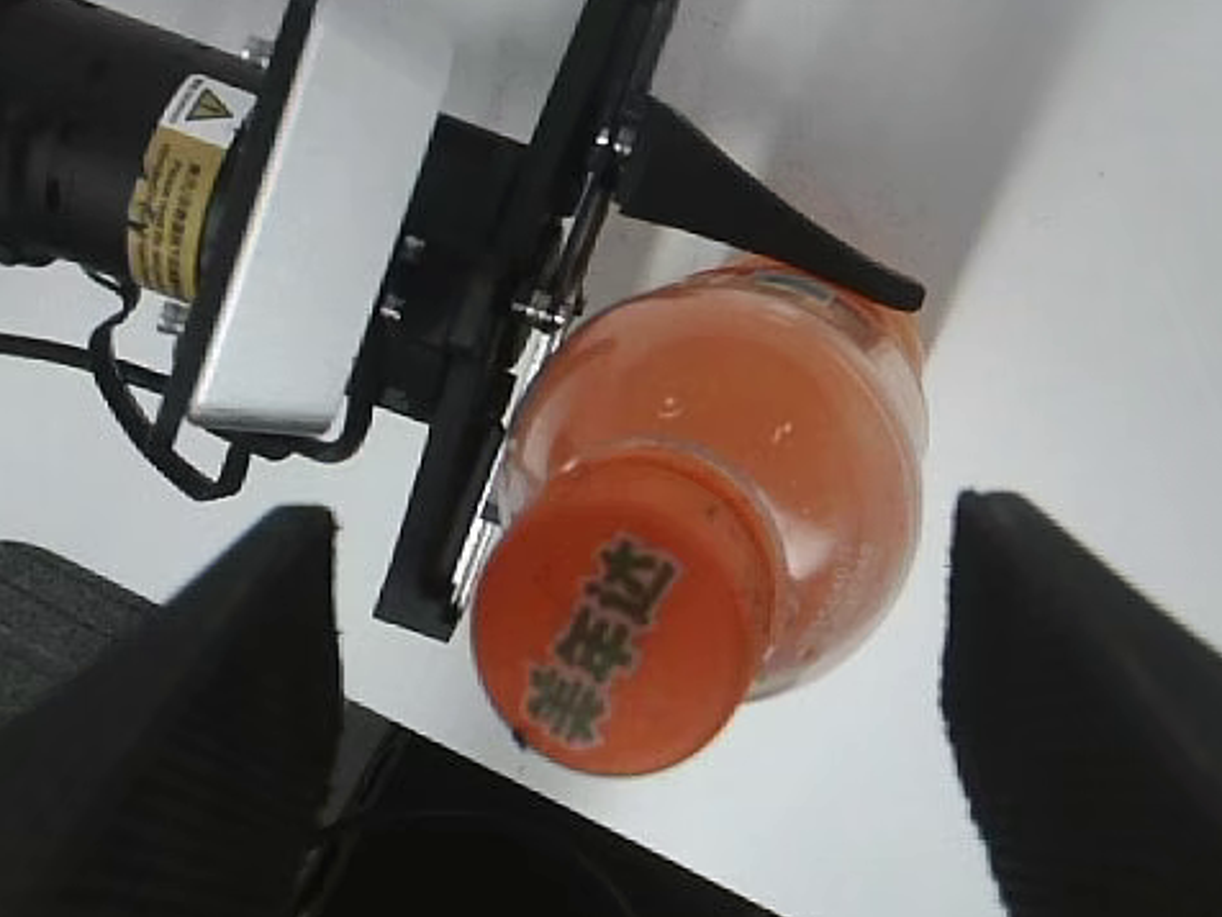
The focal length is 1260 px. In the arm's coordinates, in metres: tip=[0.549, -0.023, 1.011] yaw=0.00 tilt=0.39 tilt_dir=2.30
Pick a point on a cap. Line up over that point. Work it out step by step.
Cap: pixel (622, 643)
Spot straight below the gripper: (645, 598)
Error right in the picture ~ -0.002 m
Error up in the picture ~ -0.004 m
Picture right, in the arm's axes = (cos(yaw), sin(yaw)) = (cos(0.00), sin(0.00)) = (1.000, 0.000)
Picture up, in the arm's axes = (-sin(yaw), cos(yaw)) = (0.000, 1.000)
Move = error right * picture right + error up * picture up = -0.002 * (1.000, 0.000) + (-0.004) * (0.000, 1.000) = (-0.002, -0.004) m
Goal = tip + move = (0.549, -0.023) + (-0.002, -0.004) = (0.547, -0.027) m
Length of the move = sqrt((-0.002)**2 + (-0.004)**2) = 0.004 m
Lined up already (within 0.02 m)? 0.004 < 0.02, so yes
